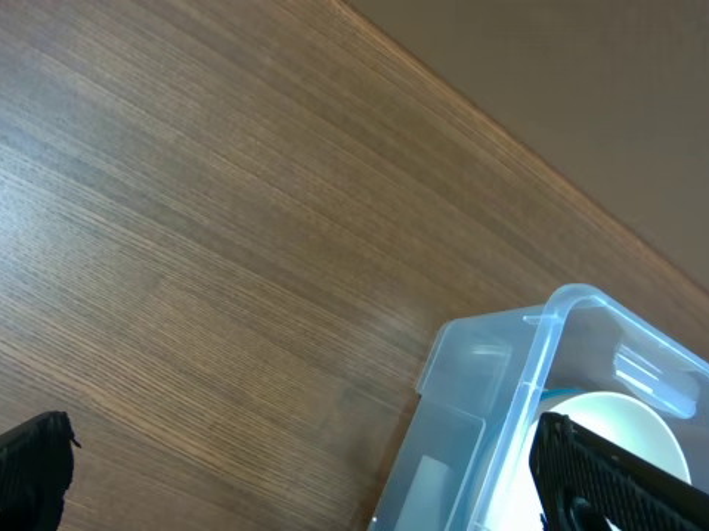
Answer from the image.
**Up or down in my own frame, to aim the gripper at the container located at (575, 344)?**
down

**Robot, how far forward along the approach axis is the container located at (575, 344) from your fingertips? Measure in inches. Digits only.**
8.2

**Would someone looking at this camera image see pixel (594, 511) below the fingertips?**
yes

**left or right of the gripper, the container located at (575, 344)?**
right

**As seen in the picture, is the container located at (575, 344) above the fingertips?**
yes

